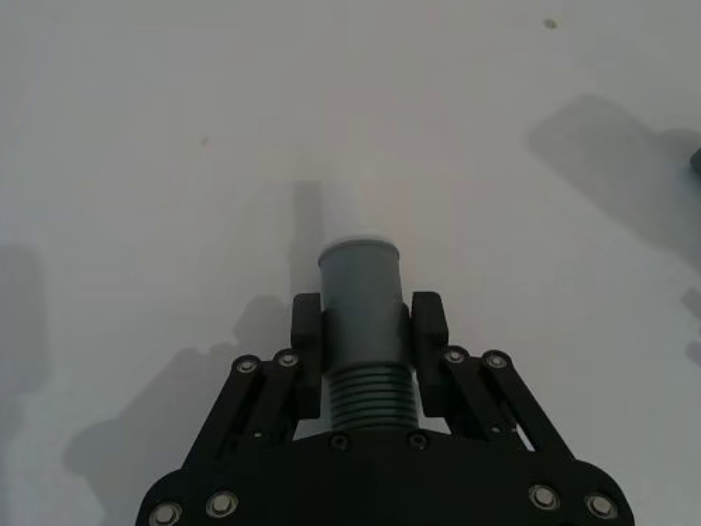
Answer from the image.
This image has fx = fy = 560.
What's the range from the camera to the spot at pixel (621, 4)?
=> 24.1 centimetres
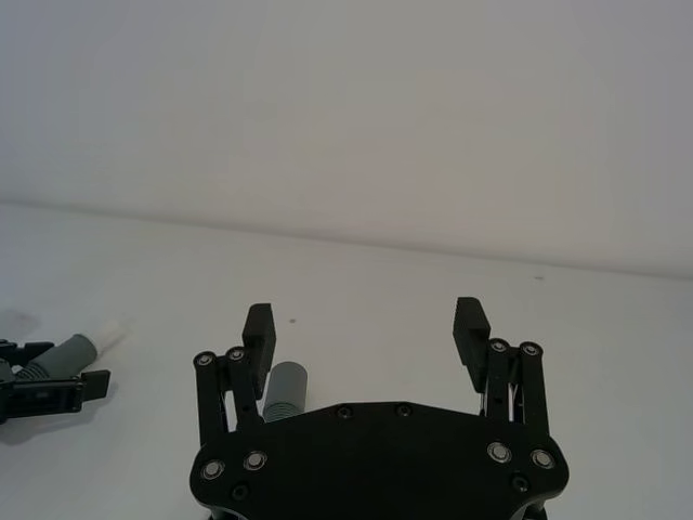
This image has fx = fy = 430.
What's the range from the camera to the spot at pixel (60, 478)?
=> 26.0 centimetres
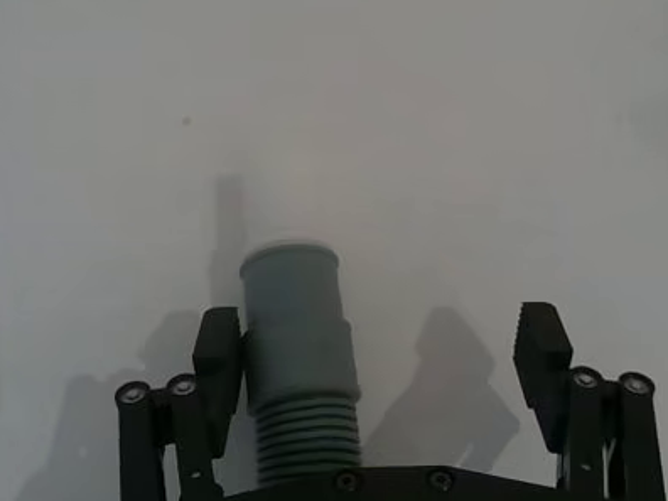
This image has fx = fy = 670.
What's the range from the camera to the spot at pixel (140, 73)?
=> 19.0 centimetres
